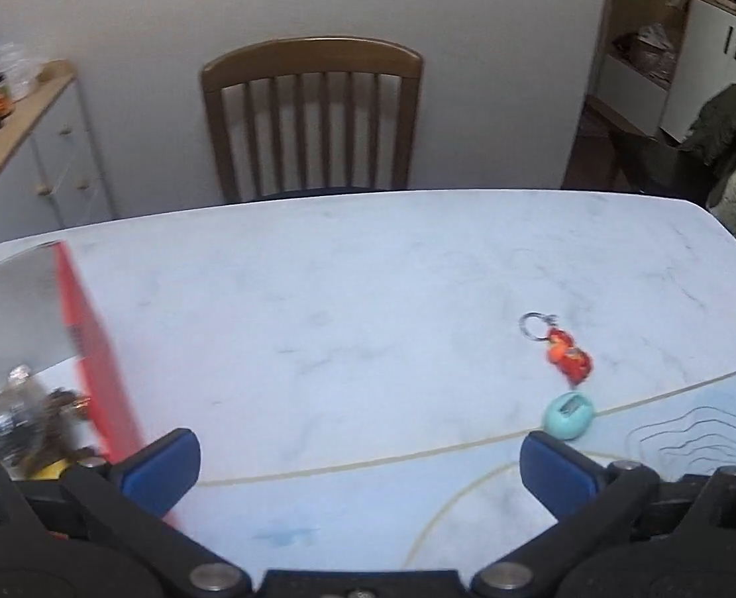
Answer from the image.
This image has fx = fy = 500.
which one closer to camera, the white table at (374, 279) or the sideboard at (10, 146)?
white table
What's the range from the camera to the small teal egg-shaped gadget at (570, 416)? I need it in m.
0.321
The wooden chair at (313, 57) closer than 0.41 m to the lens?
nope
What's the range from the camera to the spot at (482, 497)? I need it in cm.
29.8
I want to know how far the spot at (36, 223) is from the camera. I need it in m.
0.700
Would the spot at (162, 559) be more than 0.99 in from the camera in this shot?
yep
